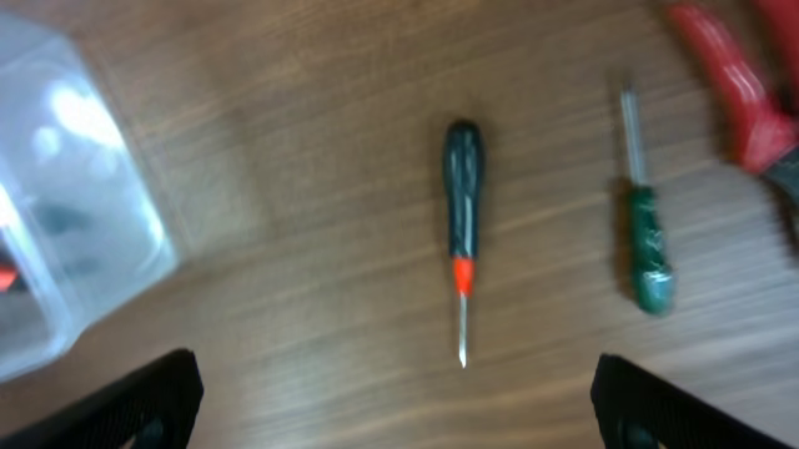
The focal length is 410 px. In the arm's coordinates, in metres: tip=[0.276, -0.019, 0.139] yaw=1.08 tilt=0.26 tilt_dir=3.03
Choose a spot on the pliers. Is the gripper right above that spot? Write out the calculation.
Pliers: pixel (767, 136)
Spot straight below the gripper: (421, 232)
Error right in the image ~ 0.171 m
Error up in the image ~ 0.058 m
Image right, in the arm's axes = (cos(yaw), sin(yaw)) = (cos(1.08), sin(1.08)) = (0.471, 0.882)
Image up, in the arm's axes = (-sin(yaw), cos(yaw)) = (-0.882, 0.471)
Move = error right * image right + error up * image up = 0.171 * (0.471, 0.882) + 0.058 * (-0.882, 0.471) = (0.029, 0.178) m
Target = tip + move = (0.276, -0.019) + (0.029, 0.178) = (0.305, 0.159) m
Length of the move = sqrt(0.029**2 + 0.178**2) = 0.180 m
Lined up (within 0.02 m)? 0.180 >= 0.02, so no
